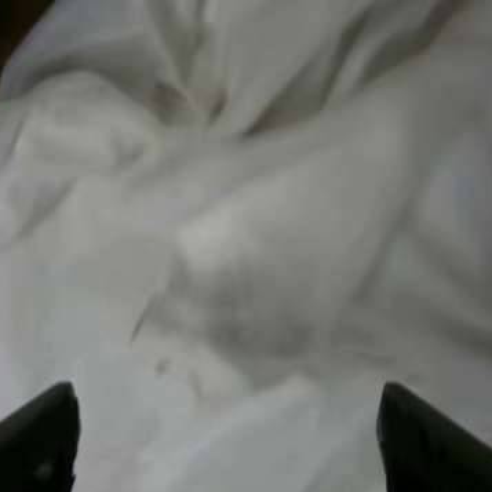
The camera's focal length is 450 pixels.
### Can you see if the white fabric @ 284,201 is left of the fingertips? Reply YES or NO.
NO.

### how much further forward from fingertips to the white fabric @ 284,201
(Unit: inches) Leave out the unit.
3.7

